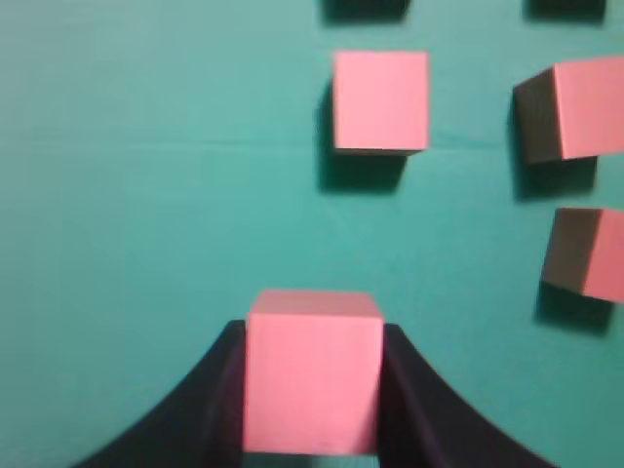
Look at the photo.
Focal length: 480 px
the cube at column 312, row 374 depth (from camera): 10.2 cm.
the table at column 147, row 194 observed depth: 17.6 cm.
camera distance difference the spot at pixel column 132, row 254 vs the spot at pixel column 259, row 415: 7.7 cm.
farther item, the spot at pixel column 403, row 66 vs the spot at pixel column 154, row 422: The spot at pixel column 403, row 66.
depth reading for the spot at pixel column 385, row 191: 17.5 cm.
